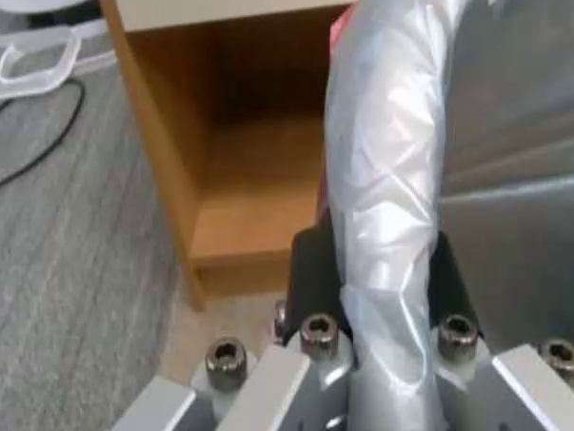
The range from the camera to the surface at (x=391, y=63) is 0.11 m.
Weighing the surface at (x=220, y=382) against the surface at (x=184, y=38) for camera distance, the nearer is the surface at (x=220, y=382).
From the lens, the surface at (x=184, y=304) is about 0.57 m away.
Of the surface at (x=89, y=353) and the surface at (x=70, y=96), the lower depth value goes to the surface at (x=89, y=353).
